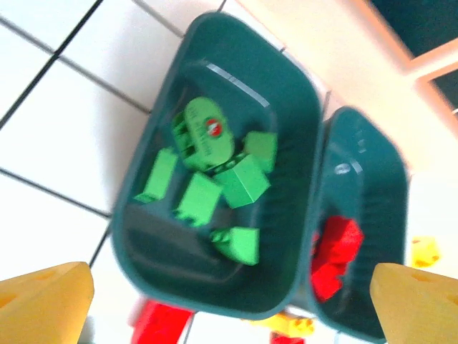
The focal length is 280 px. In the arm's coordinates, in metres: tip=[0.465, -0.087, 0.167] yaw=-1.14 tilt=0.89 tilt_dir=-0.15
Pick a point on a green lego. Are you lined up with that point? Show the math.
Green lego: at (162, 168)
Where the gripper would land if lowered vertically: (116, 258)
Gap right in the picture: about 0.021 m
Gap up in the picture: about 0.069 m
Picture right, in the arm's axes = (cos(yaw), sin(yaw)) = (cos(-1.14), sin(-1.14)) = (0.418, -0.909)
Picture up, in the arm's axes = (-sin(yaw), cos(yaw)) = (0.909, 0.418)
Move = gap right * picture right + gap up * picture up = 0.021 * (0.418, -0.909) + 0.069 * (0.909, 0.418) = (0.071, 0.010) m
New position = tip + move = (0.465, -0.087) + (0.071, 0.010) = (0.536, -0.077) m
Length of the move = sqrt(0.071^2 + 0.010^2) = 0.072 m
Lined up (within 0.02 m)? 0.072 >= 0.02, so no
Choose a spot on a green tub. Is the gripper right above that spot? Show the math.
Green tub: at (225, 64)
Where the gripper would land if lowered vertically: (116, 258)
Gap right in the picture: about 0.087 m
Gap up in the picture: about 0.196 m
Picture right, in the arm's axes = (cos(yaw), sin(yaw)) = (cos(-1.14), sin(-1.14)) = (0.418, -0.909)
Picture up, in the arm's axes = (-sin(yaw), cos(yaw)) = (0.909, 0.418)
Move = gap right * picture right + gap up * picture up = 0.087 * (0.418, -0.909) + 0.196 * (0.909, 0.418) = (0.215, 0.003) m
New position = tip + move = (0.465, -0.087) + (0.215, 0.003) = (0.680, -0.084) m
Length of the move = sqrt(0.215^2 + 0.003^2) = 0.215 m
Lined up (within 0.02 m)? 0.215 >= 0.02, so no
